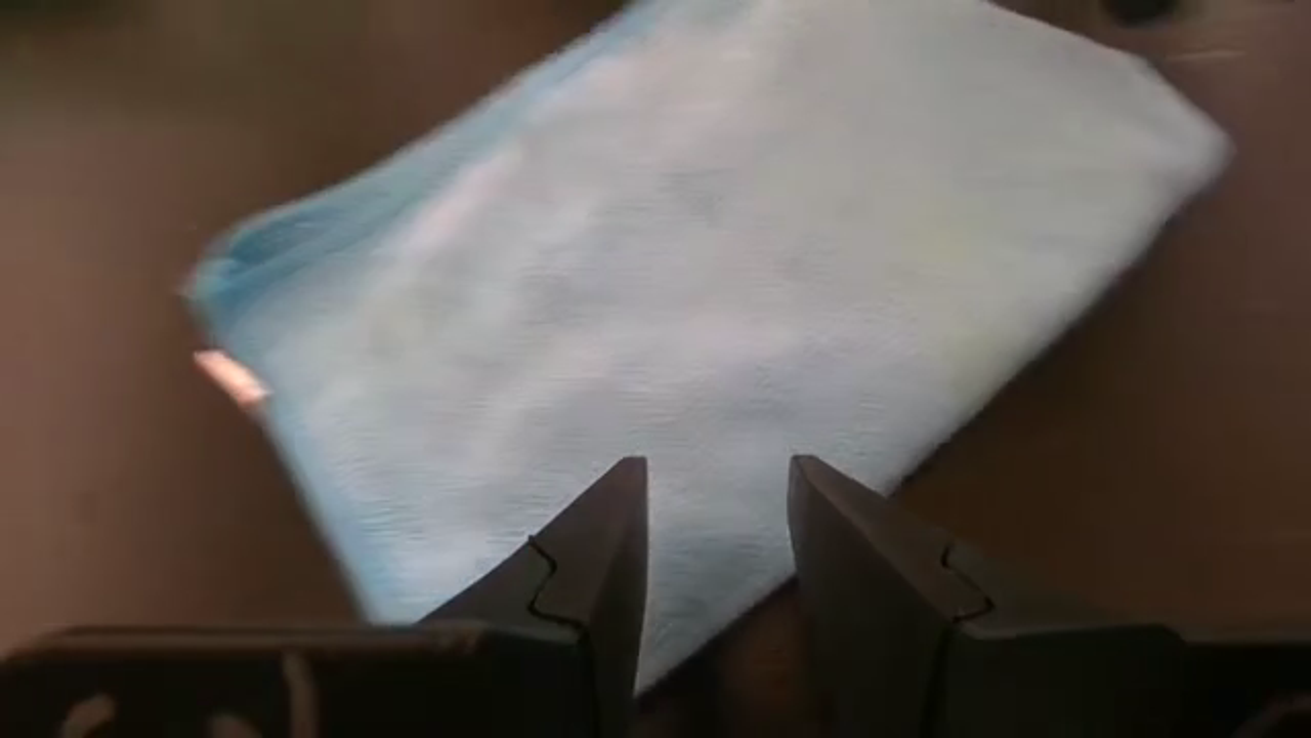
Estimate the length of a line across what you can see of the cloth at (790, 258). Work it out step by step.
Real span ≈ 23.2 cm
Edges: (320, 524), (1141, 61)
Apparent span = √((1141 − 320)² + (524 − 61)²) = 943 px
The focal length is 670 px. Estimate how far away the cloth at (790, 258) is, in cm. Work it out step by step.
Depth = focal length × real span ÷ apparent span = 670 × 23.2 ÷ 943 = 16.5 cm
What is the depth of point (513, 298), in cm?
16.2
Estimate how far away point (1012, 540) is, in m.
0.125
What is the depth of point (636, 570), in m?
0.085
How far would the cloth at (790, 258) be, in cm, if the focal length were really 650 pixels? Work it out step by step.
Depth = focal length × real span ÷ apparent span = 650 × 23.2 ÷ 943 = 16.0 cm
